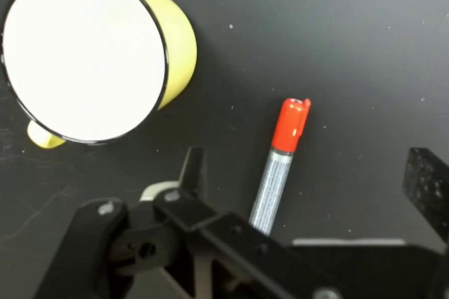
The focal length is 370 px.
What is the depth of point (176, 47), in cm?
21.6
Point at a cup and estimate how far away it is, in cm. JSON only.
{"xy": [98, 43], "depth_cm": 19.5}
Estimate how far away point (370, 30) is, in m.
0.256
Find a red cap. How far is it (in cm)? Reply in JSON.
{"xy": [292, 118], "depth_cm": 26.1}
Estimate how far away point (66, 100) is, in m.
0.207
